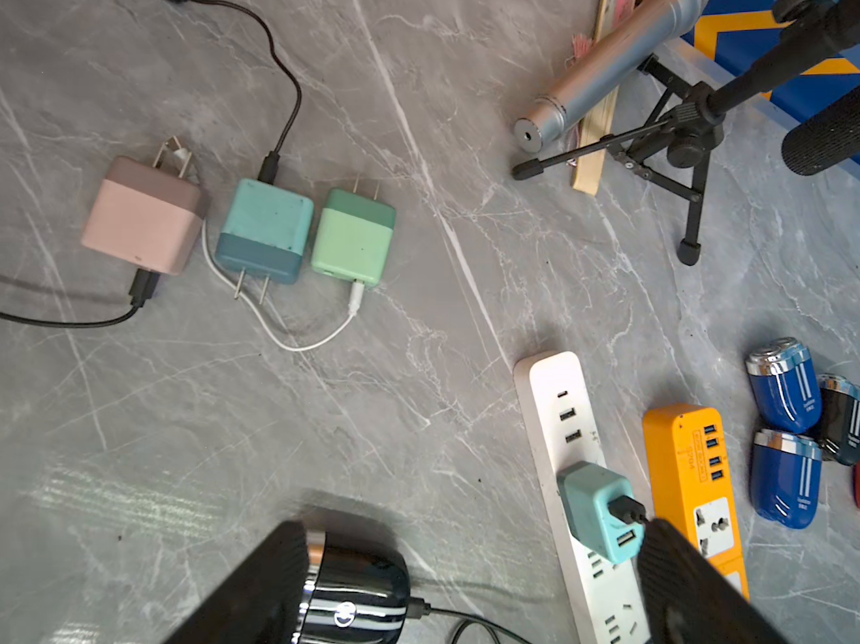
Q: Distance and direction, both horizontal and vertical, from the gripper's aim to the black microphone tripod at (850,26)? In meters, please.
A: right by 0.172, then up by 0.100
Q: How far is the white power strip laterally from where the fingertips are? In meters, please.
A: right by 0.082
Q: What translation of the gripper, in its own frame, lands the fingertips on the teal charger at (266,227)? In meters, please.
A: left by 0.114, then up by 0.011, then forward by 0.166
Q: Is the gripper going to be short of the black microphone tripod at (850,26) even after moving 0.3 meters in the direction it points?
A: nope
